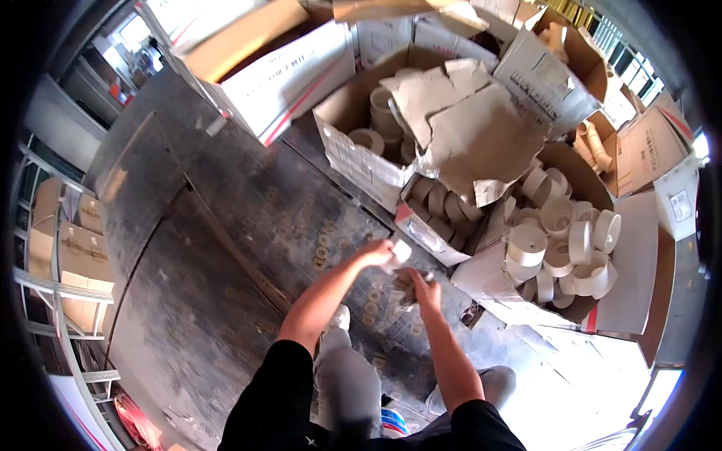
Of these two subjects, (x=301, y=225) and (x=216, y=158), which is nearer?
(x=301, y=225)

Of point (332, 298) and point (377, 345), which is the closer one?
point (332, 298)

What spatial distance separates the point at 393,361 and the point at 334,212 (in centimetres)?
62.3

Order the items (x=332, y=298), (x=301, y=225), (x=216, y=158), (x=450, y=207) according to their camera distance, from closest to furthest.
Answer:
(x=332, y=298)
(x=450, y=207)
(x=301, y=225)
(x=216, y=158)

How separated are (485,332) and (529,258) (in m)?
0.454

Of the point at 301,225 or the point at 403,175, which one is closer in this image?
the point at 403,175

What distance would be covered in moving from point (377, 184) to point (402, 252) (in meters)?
0.236

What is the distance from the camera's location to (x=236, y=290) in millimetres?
842

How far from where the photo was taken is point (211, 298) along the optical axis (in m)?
0.827

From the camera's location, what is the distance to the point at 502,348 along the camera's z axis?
689 mm

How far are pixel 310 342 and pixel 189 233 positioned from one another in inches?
38.02

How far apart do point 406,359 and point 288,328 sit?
0.579 meters

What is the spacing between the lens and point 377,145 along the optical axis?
844 mm

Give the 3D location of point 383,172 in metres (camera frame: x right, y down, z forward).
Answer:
(0.060, -0.133, 0.624)

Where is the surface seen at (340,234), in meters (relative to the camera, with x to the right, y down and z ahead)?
(-0.083, 0.054, 0.893)

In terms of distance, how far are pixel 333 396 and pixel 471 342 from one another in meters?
0.641

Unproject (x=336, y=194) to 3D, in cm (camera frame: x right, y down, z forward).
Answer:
(-10.5, -10.7, 93.5)

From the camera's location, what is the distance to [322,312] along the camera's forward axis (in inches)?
15.91

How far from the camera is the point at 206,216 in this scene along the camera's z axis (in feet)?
3.118

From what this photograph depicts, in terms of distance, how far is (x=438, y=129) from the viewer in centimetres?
55.2

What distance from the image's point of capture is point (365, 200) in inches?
36.76

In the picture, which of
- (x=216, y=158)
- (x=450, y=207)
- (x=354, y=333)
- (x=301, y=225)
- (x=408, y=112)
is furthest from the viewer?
(x=216, y=158)

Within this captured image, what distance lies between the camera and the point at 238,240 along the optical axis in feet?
2.990
